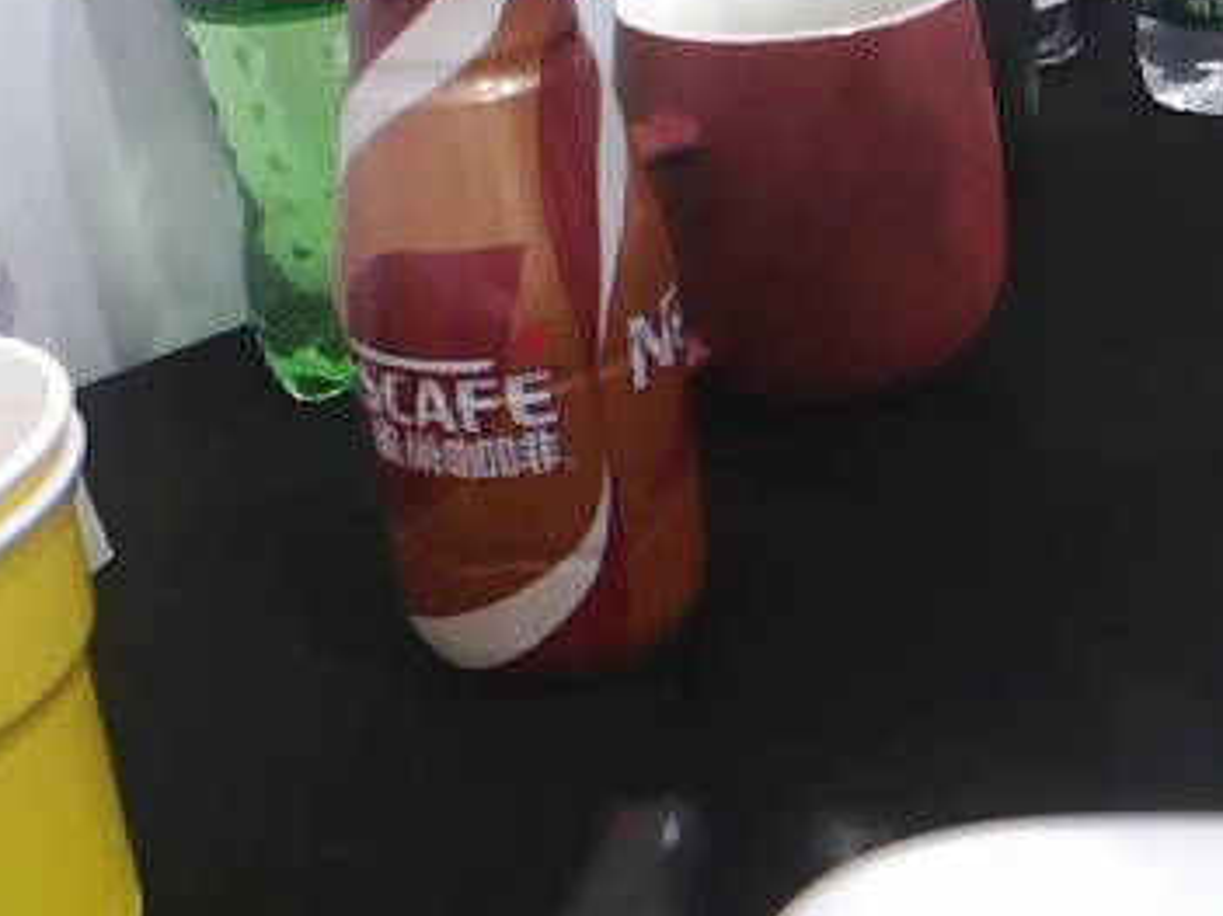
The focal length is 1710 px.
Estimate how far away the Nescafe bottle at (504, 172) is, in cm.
26.5
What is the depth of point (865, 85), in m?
0.344
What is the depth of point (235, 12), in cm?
35.2
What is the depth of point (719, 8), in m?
0.397
